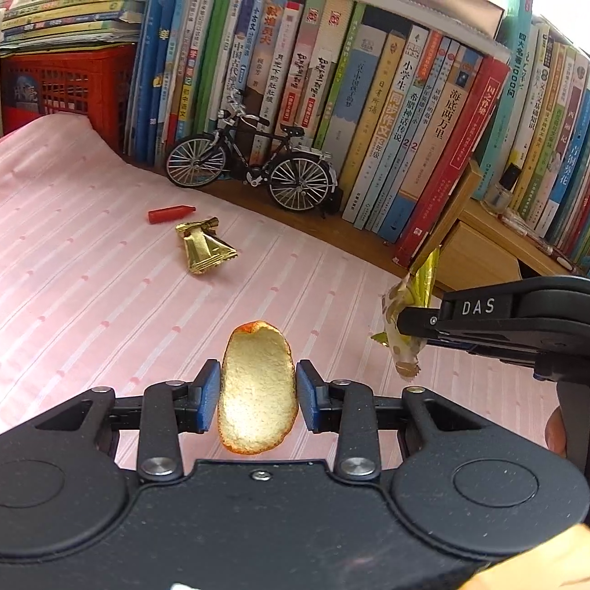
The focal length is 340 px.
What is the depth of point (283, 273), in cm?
29.5
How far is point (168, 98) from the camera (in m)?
0.311
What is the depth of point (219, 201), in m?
0.344
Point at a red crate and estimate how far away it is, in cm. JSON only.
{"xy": [68, 91], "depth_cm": 31.9}
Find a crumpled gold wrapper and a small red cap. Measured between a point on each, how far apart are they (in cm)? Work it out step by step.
Crumpled gold wrapper: pixel (206, 248), depth ≈ 26.7 cm
Small red cap: pixel (171, 213), depth ≈ 30.9 cm
Offset across the image ≈ 5.6 cm
Depth offset = 30.9 - 26.7 = 4.2 cm
Distance = √(offset across the image² + depth offset²) = √(5.6² + 4.2²) = 7.0 cm
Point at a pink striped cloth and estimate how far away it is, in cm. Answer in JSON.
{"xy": [81, 282], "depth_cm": 24.4}
